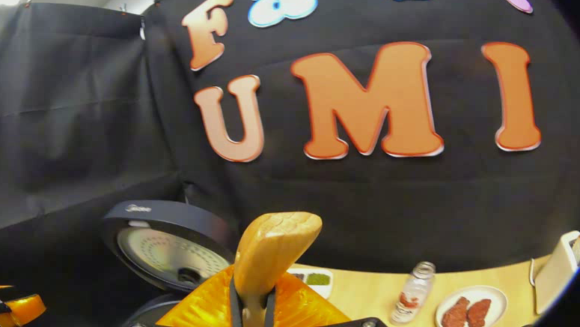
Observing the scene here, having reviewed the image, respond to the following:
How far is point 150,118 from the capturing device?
0.92m

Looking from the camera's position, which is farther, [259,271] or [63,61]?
[63,61]

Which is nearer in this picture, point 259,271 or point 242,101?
point 259,271

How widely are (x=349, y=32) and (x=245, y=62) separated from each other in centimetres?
35.0

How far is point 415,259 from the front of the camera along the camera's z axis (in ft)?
1.96

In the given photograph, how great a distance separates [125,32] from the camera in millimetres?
809

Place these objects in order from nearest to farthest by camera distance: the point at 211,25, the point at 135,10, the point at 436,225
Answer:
the point at 436,225 → the point at 211,25 → the point at 135,10

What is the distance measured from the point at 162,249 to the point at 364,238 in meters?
0.57

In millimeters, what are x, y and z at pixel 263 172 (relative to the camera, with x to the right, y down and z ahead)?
(-89, 35, 792)

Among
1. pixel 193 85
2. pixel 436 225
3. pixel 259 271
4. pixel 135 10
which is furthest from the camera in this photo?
pixel 135 10

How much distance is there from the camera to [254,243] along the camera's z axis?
0.314ft

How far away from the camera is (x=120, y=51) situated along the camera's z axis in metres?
0.80

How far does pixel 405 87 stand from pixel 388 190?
0.999 ft

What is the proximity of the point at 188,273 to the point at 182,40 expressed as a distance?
95.3 cm

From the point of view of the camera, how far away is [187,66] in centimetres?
82.7

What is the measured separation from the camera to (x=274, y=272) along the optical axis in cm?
10.0

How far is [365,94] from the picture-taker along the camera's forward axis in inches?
22.61

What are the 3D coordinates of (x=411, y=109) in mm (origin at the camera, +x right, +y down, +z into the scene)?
(308, -147, 531)

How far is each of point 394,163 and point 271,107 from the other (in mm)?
398

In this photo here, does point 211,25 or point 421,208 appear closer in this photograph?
point 421,208

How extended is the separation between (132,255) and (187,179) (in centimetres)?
72.9

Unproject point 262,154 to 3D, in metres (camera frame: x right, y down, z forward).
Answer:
(-0.089, -0.031, 0.774)

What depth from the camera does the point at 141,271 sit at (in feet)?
1.07
